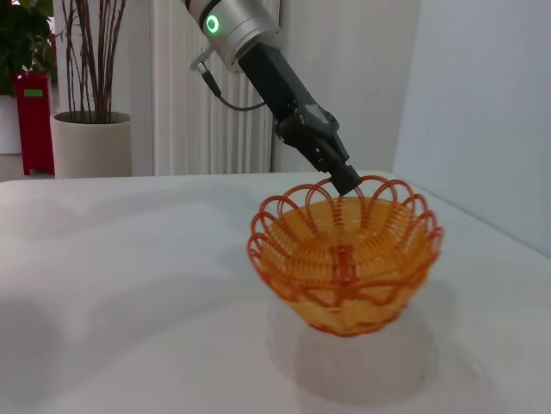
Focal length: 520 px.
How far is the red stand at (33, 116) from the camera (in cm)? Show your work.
Actual size ~ 50.0 cm
Endpoints: (31, 73), (37, 169)
Size in pixels = sqrt((37 - 31)**2 + (169 - 73)**2) = 96 px
Distance = focal length * actual size / size in pixels = 520 * 50.0 / 96 = 270.8 cm
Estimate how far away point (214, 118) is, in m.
1.67
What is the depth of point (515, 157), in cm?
58.7
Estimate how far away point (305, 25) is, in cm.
141.7
